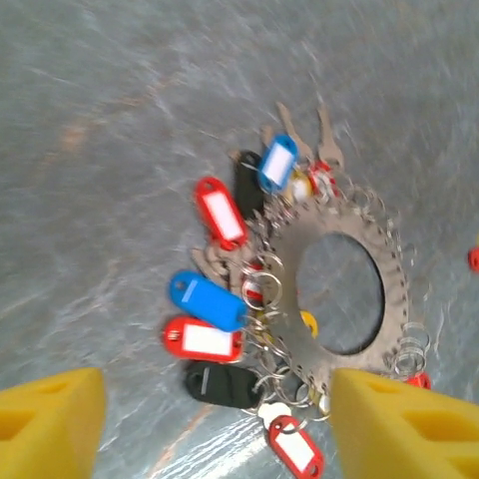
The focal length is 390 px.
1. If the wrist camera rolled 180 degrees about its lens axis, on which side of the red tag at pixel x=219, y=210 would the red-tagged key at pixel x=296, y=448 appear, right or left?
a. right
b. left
b
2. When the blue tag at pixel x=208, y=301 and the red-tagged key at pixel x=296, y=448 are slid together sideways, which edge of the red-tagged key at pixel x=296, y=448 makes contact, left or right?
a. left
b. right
a
